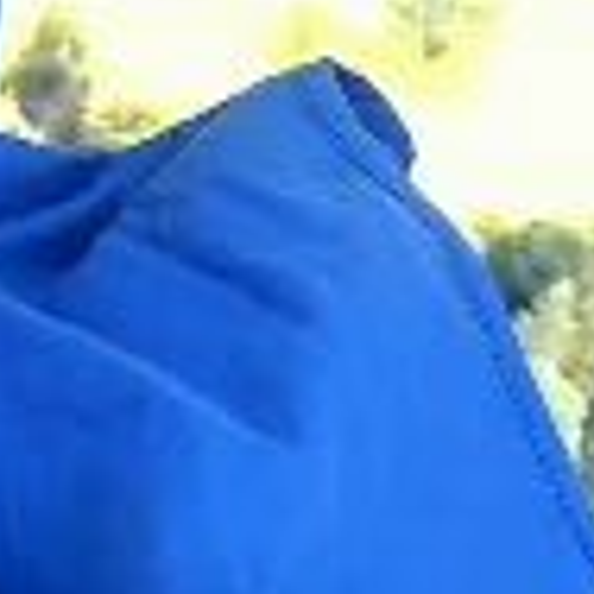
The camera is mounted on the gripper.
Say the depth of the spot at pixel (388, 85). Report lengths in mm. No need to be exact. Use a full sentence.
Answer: The z-distance from the camera to the spot at pixel (388, 85) is 373 mm.
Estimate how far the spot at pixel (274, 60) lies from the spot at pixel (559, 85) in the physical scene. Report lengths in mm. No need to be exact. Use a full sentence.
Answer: The estimated distance from the spot at pixel (274, 60) to the spot at pixel (559, 85) is 70 mm.
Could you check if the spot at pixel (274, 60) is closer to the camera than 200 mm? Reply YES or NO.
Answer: NO
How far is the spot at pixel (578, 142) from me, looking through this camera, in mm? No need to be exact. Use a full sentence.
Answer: In this image, the depth of the spot at pixel (578, 142) is roughly 368 mm.
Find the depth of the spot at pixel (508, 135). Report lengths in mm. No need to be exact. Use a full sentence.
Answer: Seen from the camera, the spot at pixel (508, 135) lies at a depth of 369 mm.
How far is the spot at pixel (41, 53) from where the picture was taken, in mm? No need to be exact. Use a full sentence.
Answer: By my estimate, the spot at pixel (41, 53) is 379 mm from the camera.
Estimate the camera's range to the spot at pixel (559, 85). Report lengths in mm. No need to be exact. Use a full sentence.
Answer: The spot at pixel (559, 85) appears at a camera distance of 368 mm.
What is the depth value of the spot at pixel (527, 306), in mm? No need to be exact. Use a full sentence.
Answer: The distance between the lens and the spot at pixel (527, 306) is 370 mm.
